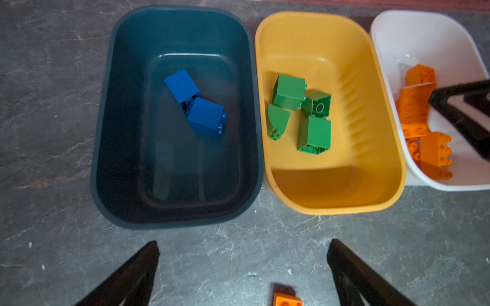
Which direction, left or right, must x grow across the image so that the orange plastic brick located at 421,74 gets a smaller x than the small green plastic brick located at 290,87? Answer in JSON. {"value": "left"}
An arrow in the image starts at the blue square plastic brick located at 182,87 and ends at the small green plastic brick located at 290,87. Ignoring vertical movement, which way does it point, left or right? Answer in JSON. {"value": "right"}
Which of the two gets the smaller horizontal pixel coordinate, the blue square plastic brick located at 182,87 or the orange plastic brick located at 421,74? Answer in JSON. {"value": "the blue square plastic brick"}
